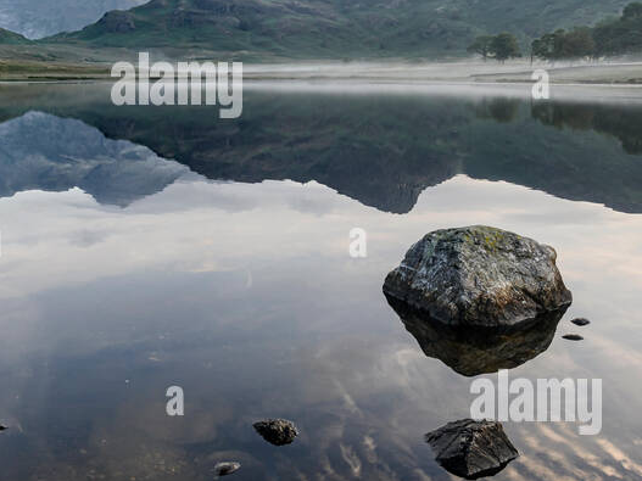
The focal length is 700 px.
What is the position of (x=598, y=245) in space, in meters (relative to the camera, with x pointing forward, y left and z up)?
(29.78, -10.22, 0.05)

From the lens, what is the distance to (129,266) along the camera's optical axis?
75.7 ft

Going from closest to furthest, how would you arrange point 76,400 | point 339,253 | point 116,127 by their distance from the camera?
point 76,400, point 339,253, point 116,127

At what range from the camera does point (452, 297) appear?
20379 mm

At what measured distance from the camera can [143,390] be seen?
14377mm

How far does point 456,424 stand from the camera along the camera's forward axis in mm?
13909

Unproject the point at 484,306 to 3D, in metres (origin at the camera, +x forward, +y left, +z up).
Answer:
(20.42, -4.12, -1.63)

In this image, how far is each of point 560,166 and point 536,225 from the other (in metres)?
18.5

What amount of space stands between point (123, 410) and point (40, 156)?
136 feet

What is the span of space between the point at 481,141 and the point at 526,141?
355 centimetres

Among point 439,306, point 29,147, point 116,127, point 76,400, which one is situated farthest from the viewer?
point 116,127

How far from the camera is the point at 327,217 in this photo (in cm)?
3267

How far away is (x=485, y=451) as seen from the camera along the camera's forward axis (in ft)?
43.3

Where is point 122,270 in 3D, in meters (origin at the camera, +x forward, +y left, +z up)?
(22.49, 6.59, -1.02)

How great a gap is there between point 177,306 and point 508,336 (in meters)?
8.70

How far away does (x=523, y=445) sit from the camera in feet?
46.3

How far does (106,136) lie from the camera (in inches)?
2498

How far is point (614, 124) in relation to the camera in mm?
76523

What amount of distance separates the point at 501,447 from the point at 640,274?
1470 cm

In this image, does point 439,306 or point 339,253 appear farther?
point 339,253

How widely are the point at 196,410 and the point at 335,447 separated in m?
2.72

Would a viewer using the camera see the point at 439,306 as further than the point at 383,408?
Yes

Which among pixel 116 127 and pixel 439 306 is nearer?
pixel 439 306
